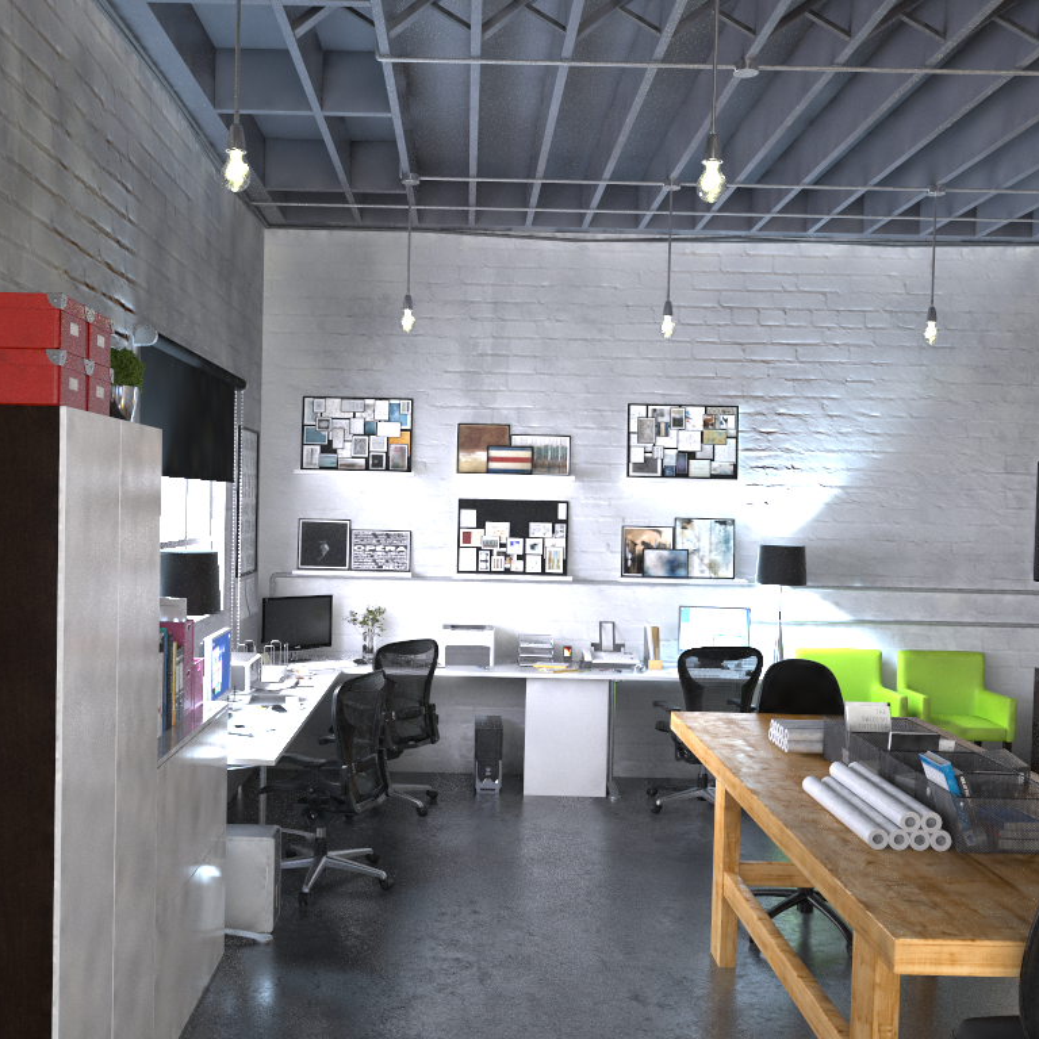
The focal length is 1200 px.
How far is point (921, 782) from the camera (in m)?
3.699
